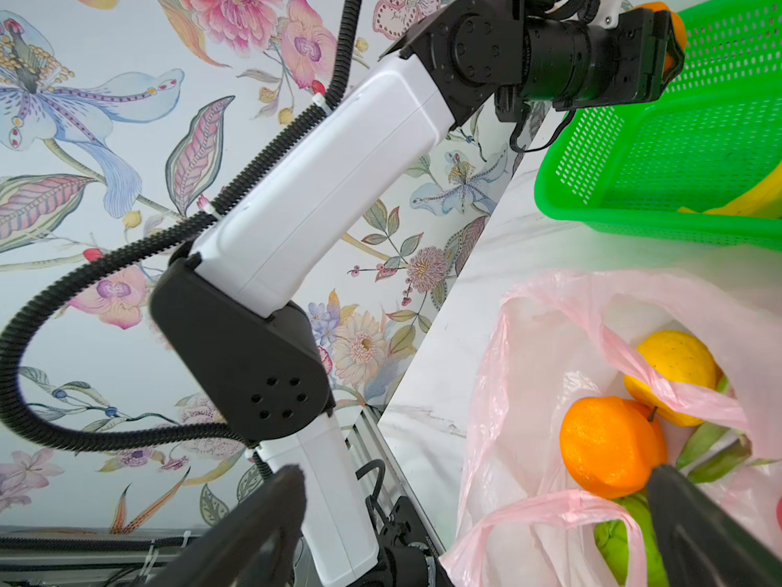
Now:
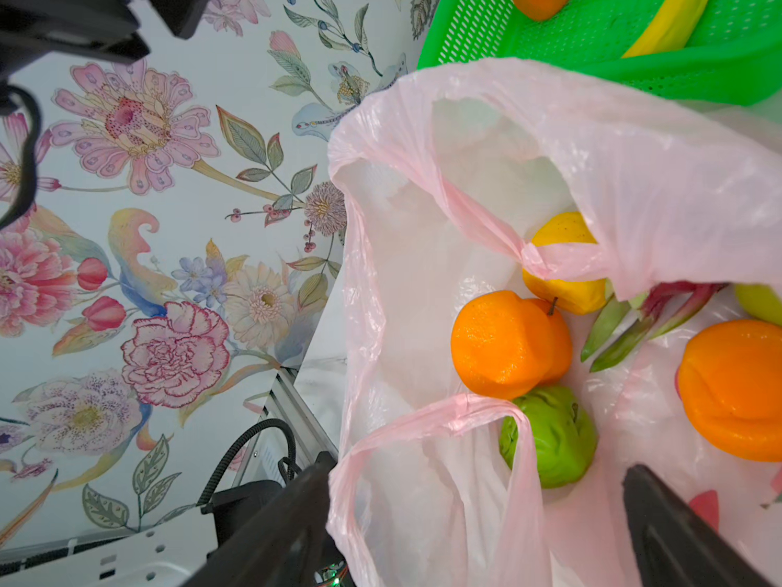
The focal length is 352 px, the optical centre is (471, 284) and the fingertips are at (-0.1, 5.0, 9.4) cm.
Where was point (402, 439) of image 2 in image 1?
[522, 520]
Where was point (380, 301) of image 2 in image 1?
[506, 390]
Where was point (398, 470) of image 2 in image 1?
[509, 546]
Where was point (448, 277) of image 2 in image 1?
[555, 369]
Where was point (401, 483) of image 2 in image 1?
[510, 558]
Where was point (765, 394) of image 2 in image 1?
out of view
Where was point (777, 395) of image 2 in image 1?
out of view
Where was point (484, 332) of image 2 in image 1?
[594, 433]
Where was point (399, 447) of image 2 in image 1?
[513, 525]
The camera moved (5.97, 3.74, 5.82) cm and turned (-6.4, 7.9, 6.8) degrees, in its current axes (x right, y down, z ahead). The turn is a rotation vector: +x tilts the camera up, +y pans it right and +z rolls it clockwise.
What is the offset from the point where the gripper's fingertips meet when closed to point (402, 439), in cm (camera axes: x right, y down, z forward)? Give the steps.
In image 1: (522, 520)
Lens distortion: small
With the camera's turn undone = (522, 520) rotated by (6.4, -7.9, -6.8) degrees = (495, 460)
Disparity in x = 495 − 402 = 93 px
Pixels from centre = 495 − 471 = 24 px
Depth = (focal length × move right − pixels from centre × move ahead) / disparity = (352 × 5.97 − 24 × 5.82) / 93 = (2101.44 − 139.68) / 93 = 1961.76 / 93 = 21.1 cm
Right of the camera ≈ -4.1 cm
Down from the camera ≈ 8.7 cm
Offset = (right, down, depth) − fingertips = (-4.1, 8.7, 21.1) − (-0.1, 5.0, 9.4) = (-4.0, 3.7, 11.7) cm
Between the fingers? no
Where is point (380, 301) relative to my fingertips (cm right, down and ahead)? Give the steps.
In image 1: (506, 390)
Lens distortion: small
With the camera's turn undone = (506, 390) rotated by (6.4, -7.9, -6.8) degrees = (467, 346)
Disparity in x = 467 − 380 = 87 px
Pixels from centre = 467 − 471 = -4 px
Depth = (focal length × move right − pixels from centre × move ahead) / disparity = (352 × 5.97 − (-4) × 5.82) / 87 = (2101.44 − (-23.28)) / 87 = 2124.72 / 87 = 24.4 cm
Right of the camera = (x − centre x) × depth / focal length = (380 − 471) × 24.4 / 352 = -6.3 cm
Down from the camera = (y − centre y) × depth / focal length = (301 − 284) × 24.4 / 352 = 1.2 cm
Offset = (right, down, depth) − fingertips = (-6.3, 1.2, 24.4) − (-0.1, 5.0, 9.4) = (-6.2, -3.8, 15.0) cm
Between the fingers? no
